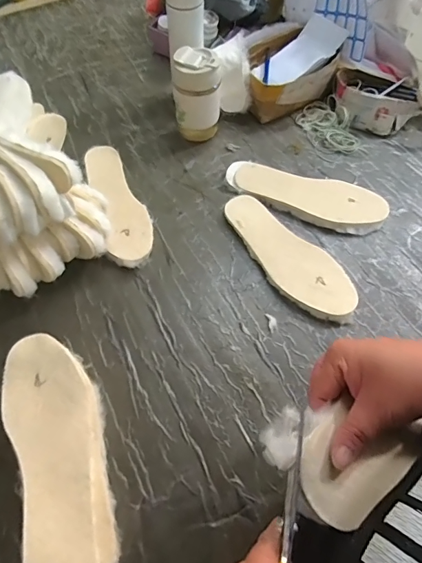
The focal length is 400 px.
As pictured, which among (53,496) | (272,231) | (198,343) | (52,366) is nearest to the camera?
(53,496)

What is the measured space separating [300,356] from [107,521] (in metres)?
0.296

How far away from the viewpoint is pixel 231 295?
599 millimetres

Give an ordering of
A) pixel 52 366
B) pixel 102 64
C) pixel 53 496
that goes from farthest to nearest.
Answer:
pixel 102 64 → pixel 52 366 → pixel 53 496

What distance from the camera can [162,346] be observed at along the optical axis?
56.4 centimetres

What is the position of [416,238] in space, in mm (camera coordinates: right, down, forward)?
(328, -70, 648)

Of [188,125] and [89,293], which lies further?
[188,125]

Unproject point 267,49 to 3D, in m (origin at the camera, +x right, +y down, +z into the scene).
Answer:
(0.115, -0.474, 0.778)

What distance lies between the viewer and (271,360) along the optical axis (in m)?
0.557

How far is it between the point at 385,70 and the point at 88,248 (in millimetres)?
691

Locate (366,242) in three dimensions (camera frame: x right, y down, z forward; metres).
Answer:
(0.247, -0.064, 0.644)

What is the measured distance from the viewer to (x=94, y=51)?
2.846 feet

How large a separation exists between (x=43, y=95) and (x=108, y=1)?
0.366 meters

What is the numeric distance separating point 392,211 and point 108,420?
1.784 ft

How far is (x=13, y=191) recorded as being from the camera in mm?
410

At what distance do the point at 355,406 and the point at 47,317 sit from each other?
44.0 cm

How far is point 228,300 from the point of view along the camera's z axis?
0.597 m

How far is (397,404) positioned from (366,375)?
2.5 cm

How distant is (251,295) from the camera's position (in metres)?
0.600

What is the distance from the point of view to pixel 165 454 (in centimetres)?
50.3

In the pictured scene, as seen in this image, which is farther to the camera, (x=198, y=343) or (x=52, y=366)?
(x=198, y=343)

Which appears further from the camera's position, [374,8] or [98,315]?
[374,8]

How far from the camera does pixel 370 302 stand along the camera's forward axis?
0.594m
